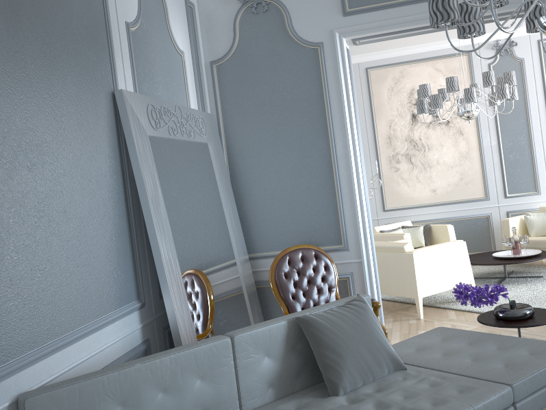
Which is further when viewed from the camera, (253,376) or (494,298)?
(494,298)

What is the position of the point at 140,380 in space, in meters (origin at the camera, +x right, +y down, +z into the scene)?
(-0.47, 0.62, 2.19)

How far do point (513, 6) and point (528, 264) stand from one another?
3.76 m

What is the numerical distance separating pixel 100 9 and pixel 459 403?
2.31 meters

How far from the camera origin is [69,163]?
246 centimetres

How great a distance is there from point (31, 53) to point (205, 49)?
2167 millimetres

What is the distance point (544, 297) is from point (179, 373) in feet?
13.0

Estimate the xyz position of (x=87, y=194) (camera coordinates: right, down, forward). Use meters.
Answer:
(-0.78, -0.05, 2.57)

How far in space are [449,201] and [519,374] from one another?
5.26 metres

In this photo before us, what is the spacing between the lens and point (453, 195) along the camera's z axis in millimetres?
7516

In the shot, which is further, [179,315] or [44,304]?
[179,315]

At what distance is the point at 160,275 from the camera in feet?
9.45

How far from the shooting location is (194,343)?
237 centimetres

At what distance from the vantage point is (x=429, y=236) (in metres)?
7.06

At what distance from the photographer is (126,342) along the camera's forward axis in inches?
109

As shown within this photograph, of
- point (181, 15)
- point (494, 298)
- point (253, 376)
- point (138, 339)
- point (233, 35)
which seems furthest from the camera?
point (233, 35)

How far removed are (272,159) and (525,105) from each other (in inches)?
172

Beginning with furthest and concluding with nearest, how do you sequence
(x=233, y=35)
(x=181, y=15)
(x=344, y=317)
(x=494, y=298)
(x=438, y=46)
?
(x=438, y=46)
(x=233, y=35)
(x=181, y=15)
(x=494, y=298)
(x=344, y=317)

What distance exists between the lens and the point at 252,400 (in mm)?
2470

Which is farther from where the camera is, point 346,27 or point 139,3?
point 346,27

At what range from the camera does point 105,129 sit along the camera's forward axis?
9.14 ft

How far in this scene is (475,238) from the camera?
24.6 feet

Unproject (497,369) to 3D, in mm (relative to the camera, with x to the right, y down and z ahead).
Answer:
(944, 688, 2571)
